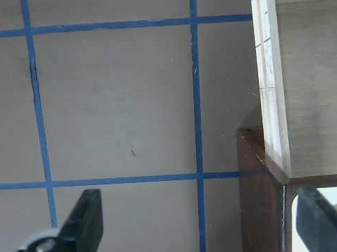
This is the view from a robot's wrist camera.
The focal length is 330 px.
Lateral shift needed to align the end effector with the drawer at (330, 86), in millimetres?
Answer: Just about 158 millimetres to the right.
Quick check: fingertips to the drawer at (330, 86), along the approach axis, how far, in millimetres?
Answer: The drawer at (330, 86): 220 millimetres.
